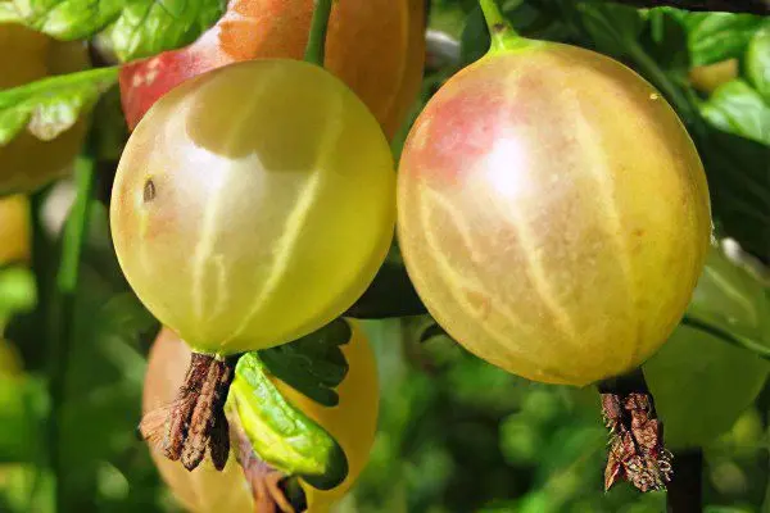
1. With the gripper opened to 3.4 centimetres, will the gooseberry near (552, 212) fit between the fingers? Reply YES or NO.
YES.
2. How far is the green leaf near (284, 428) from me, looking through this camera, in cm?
Measured from the camera, the green leaf near (284, 428) is 10.5 centimetres away.
